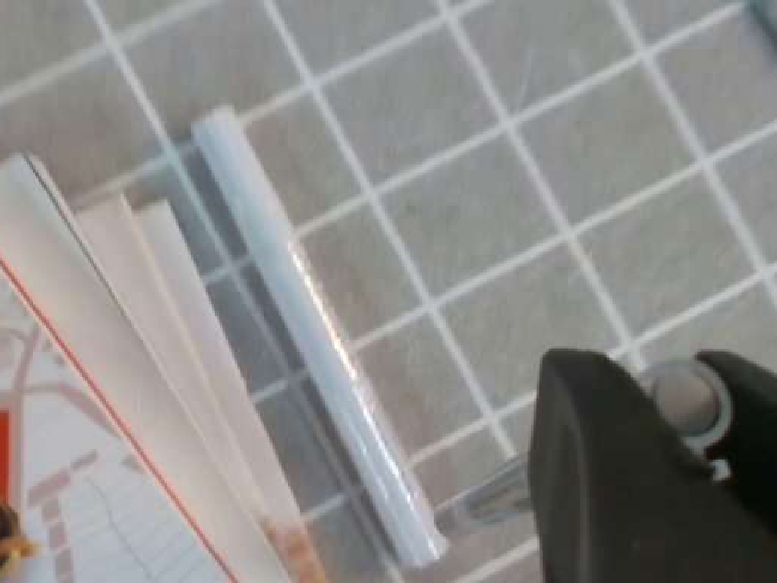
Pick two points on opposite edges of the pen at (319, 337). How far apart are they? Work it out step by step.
True size: about 1.4 cm
Endpoints: (298, 348), (340, 328)
Size in pixels = sqrt((340 - 298)^2 + (348 - 328)^2) = 47 px
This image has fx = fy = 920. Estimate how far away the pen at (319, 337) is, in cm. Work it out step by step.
Distance from the camera = focal length * true size / size in pixels = 920 * 1.4 / 47 = 27.4 cm
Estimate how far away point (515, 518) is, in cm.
27.6
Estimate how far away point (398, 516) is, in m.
0.263
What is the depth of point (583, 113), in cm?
28.2
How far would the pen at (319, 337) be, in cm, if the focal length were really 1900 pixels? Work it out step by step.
Distance from the camera = focal length * true size / size in pixels = 1900 * 1.4 / 47 = 56.6 cm
